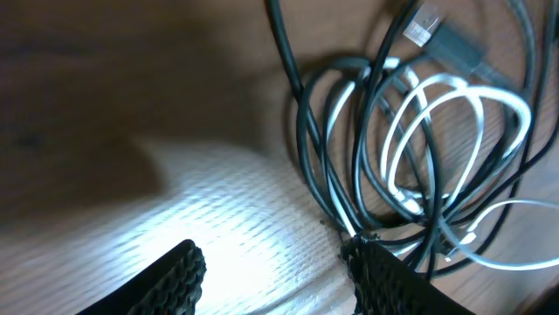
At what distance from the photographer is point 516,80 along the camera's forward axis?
8.23 inches

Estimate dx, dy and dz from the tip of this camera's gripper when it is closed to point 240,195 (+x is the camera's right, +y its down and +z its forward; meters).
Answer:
(-0.018, -0.017, 0.035)

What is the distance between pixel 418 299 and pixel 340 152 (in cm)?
9.7

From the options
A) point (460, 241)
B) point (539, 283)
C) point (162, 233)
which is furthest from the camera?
point (539, 283)

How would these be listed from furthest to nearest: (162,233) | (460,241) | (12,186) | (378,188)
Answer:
1. (460,241)
2. (378,188)
3. (162,233)
4. (12,186)

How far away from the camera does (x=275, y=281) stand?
0.15 metres

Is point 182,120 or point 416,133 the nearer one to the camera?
point 182,120

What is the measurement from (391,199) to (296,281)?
2.82 inches

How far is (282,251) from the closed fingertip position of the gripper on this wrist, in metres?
0.05

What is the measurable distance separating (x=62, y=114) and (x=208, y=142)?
0.05 metres

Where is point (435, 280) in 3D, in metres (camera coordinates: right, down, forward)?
(0.119, 0.095, 0.218)

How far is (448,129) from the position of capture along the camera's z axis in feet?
0.61

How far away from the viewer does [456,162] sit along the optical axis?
0.20 meters

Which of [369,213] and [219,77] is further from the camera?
[369,213]

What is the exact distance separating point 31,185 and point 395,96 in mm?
167

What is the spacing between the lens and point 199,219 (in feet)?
0.41

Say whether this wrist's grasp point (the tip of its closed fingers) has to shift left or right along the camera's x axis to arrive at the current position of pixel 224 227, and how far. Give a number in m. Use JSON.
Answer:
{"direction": "left", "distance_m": 0.025}

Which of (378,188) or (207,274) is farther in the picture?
(378,188)

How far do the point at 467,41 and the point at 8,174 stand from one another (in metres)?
0.19

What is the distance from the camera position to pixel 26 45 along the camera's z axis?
8.7 centimetres

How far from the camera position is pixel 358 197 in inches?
6.10

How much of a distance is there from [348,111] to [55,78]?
4.78 inches

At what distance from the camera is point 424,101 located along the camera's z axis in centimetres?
16.0

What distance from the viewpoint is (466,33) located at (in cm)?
17.4

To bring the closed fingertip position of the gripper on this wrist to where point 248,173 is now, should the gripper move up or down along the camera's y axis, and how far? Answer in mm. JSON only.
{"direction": "up", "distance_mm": 27}

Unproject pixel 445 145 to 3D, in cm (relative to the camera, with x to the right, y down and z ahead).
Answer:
(11.0, -0.8, 18.8)

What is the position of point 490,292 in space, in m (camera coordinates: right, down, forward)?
(0.196, 0.127, 0.264)
